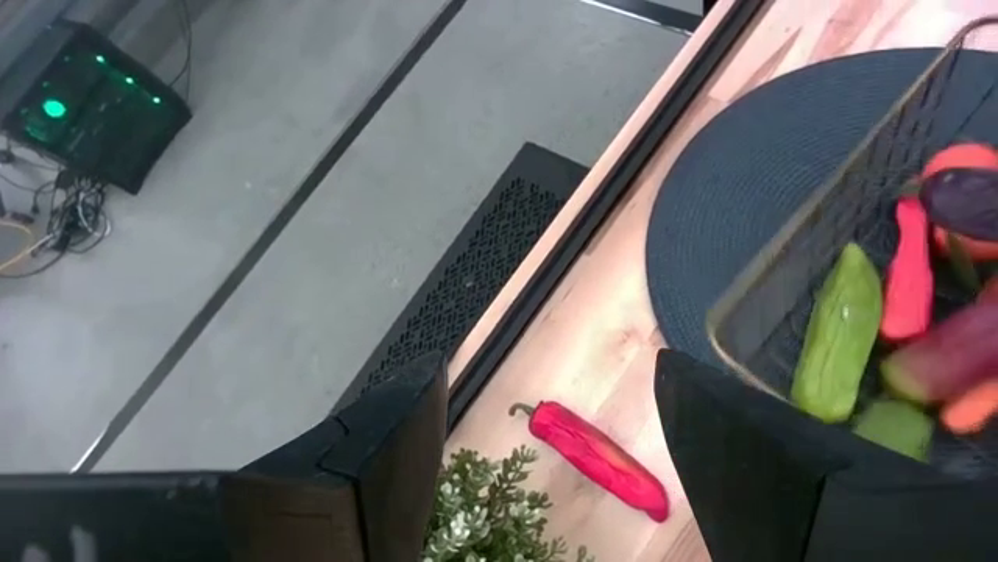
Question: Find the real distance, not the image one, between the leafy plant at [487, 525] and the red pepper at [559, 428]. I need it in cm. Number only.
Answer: 13.1

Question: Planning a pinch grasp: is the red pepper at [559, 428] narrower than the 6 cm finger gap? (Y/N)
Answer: Y

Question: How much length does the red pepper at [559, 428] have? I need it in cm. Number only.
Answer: 12.6

